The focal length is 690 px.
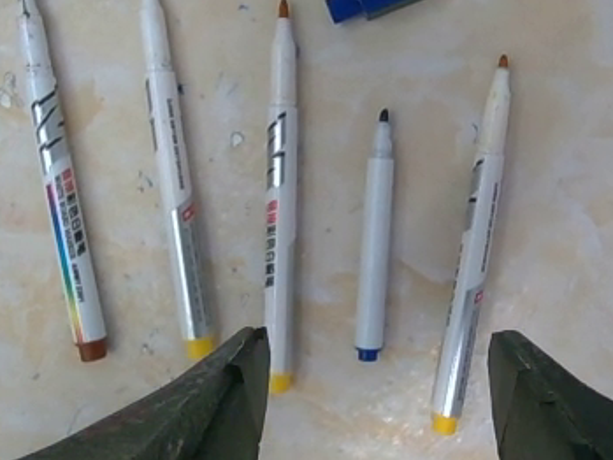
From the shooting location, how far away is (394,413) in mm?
249

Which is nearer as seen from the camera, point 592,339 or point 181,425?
point 181,425

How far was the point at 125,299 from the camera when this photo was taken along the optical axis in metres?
0.26

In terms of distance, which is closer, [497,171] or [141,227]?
[497,171]

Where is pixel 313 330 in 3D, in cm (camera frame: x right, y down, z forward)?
(0.3, 3.7, 25.0)

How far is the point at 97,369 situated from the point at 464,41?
0.18 m

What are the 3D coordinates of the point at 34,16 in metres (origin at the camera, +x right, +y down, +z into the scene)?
(-0.091, -0.072, 0.247)

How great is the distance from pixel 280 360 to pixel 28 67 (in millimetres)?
131

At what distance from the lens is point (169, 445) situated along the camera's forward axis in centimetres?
8.7

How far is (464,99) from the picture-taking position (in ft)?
0.77

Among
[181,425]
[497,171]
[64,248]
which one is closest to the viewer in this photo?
[181,425]

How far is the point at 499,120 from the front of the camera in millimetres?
228

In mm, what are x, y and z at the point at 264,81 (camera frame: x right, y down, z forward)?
(-14, -51, 244)

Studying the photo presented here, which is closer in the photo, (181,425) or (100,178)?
(181,425)

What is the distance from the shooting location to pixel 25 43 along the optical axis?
24.6cm

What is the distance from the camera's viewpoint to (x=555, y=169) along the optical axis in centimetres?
23.3

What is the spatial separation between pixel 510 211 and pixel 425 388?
7.1 centimetres

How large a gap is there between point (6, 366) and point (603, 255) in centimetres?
22.1

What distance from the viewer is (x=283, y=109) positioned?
23.5 centimetres

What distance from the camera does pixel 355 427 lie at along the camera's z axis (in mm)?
252

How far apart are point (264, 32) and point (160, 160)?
0.06 meters

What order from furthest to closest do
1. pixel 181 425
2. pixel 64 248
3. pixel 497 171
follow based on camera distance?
pixel 64 248
pixel 497 171
pixel 181 425

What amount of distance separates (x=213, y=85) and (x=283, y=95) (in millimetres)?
27
